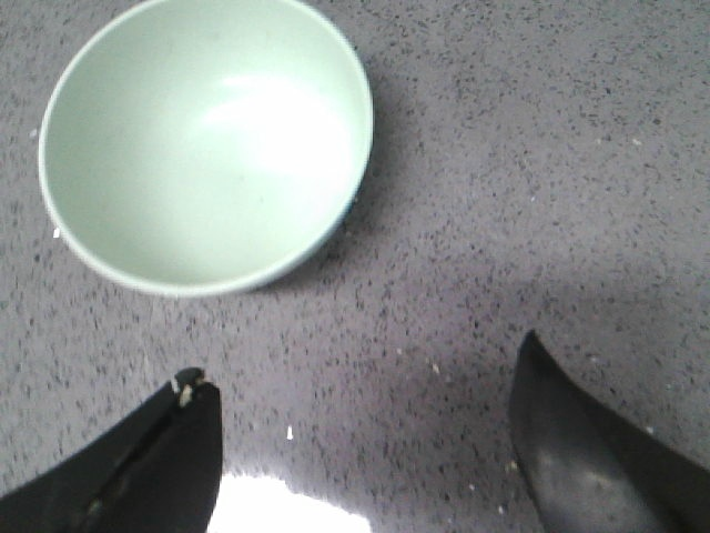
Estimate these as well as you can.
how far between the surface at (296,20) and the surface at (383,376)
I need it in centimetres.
approx. 15.7 cm
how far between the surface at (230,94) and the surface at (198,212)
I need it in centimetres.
approx. 6.2 cm
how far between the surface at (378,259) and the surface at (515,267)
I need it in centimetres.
approx. 6.2 cm
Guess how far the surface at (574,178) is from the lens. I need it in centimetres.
approx. 25.8 cm
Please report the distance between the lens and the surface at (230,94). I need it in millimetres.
approx. 277 mm
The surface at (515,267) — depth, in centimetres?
approx. 24.7 cm
